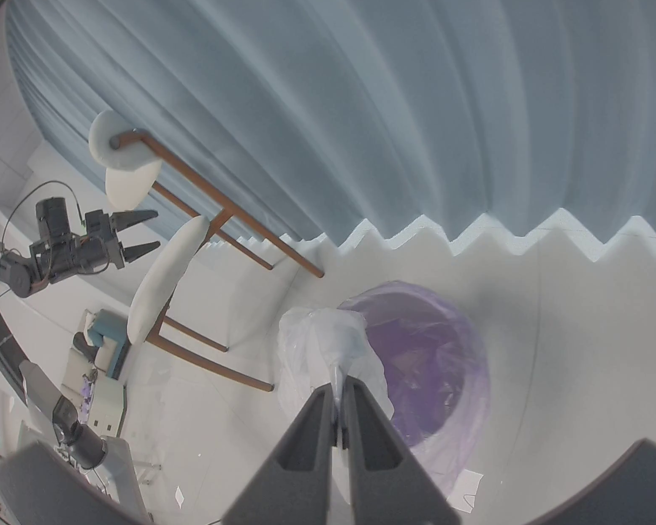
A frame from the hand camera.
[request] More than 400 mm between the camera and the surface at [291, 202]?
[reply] yes
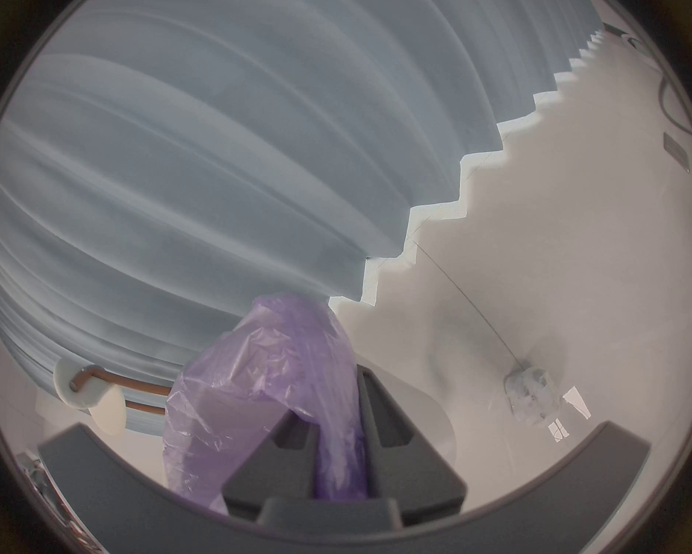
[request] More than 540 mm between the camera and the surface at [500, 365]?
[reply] no
